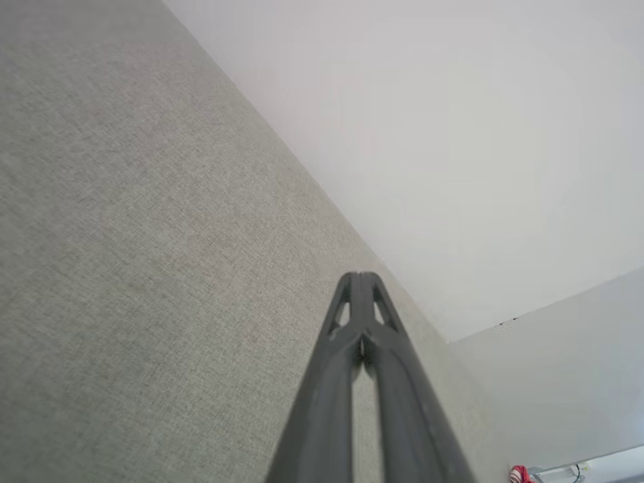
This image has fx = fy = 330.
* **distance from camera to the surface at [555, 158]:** 554 mm
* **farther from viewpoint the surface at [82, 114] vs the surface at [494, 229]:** the surface at [494, 229]
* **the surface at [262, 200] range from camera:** 316 mm
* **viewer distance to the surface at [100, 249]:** 184 mm
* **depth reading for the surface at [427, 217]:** 669 mm
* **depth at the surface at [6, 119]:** 178 mm
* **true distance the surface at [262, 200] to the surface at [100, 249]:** 151 mm
